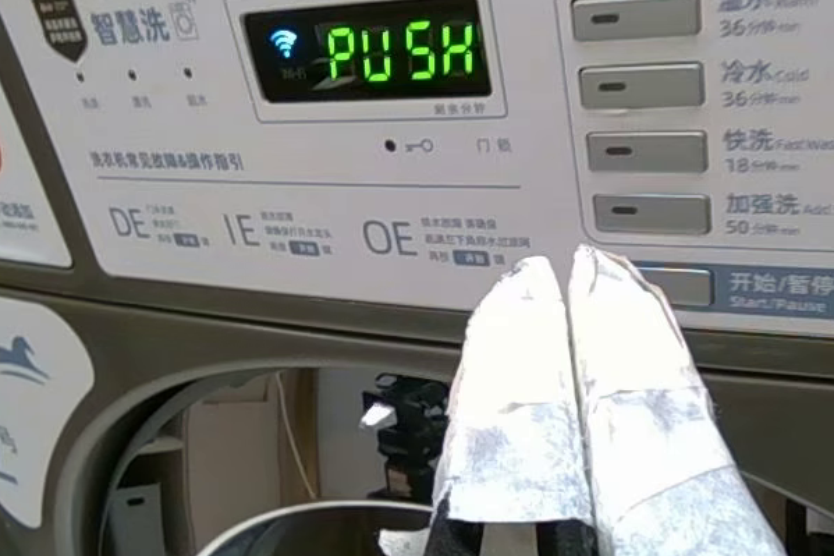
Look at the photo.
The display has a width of 2.5 cm.
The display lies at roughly 24.7 cm from the camera.
